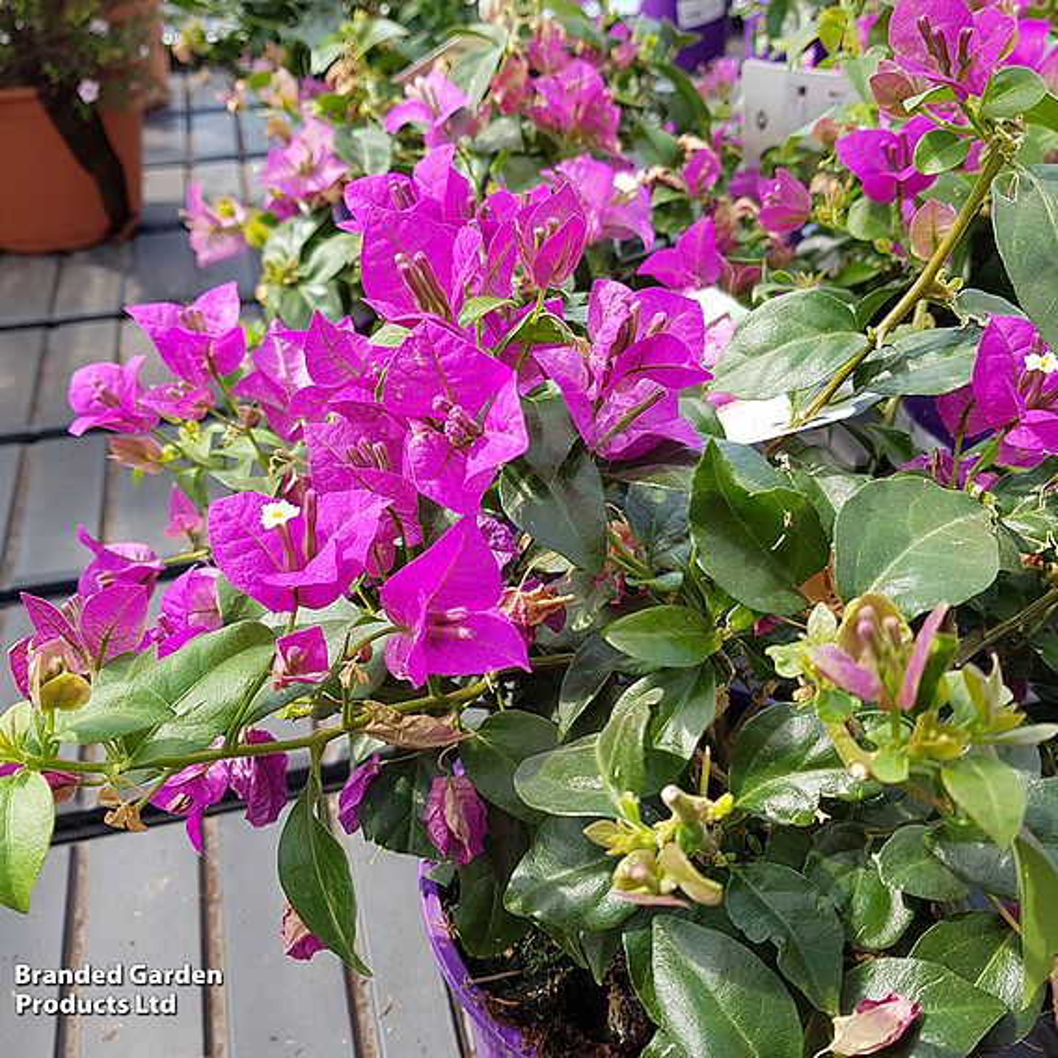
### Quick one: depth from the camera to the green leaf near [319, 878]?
Measured from the camera, the green leaf near [319, 878] is 59.6 centimetres away.

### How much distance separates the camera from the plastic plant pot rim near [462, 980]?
In camera coordinates, the plastic plant pot rim near [462, 980] has a depth of 67.9 centimetres.

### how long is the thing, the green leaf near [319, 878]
The true length of the green leaf near [319, 878], not its pixel size, is 6.0 centimetres.

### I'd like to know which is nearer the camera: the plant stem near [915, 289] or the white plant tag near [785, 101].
In the depth comparison of the plant stem near [915, 289] and the white plant tag near [785, 101], the closer one is the plant stem.

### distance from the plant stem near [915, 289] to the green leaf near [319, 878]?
The straight-line distance between the plant stem near [915, 289] and the green leaf near [319, 878] is 28.5 centimetres.

